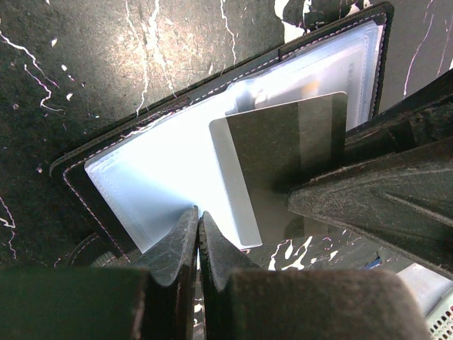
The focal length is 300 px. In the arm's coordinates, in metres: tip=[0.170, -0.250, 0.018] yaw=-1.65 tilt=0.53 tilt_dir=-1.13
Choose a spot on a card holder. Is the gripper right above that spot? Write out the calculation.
Card holder: pixel (357, 38)
Where the gripper would land: (192, 209)
Gap right in the picture ≈ 0.074 m
Gap up in the picture ≈ 0.076 m
Picture right, in the arm's axes = (cos(yaw), sin(yaw)) = (cos(-1.65), sin(-1.65)) = (-0.079, -0.997)
Picture up, in the arm's axes = (-sin(yaw), cos(yaw)) = (0.997, -0.079)
Move = gap right * picture right + gap up * picture up = 0.074 * (-0.079, -0.997) + 0.076 * (0.997, -0.079) = (0.070, -0.080) m
New position = tip + move = (0.170, -0.250) + (0.070, -0.080) = (0.240, -0.330) m
Distance to move = sqrt(0.070^2 + (-0.080)^2) = 0.106 m
Lined up (within 0.02 m)? 0.106 >= 0.02, so no
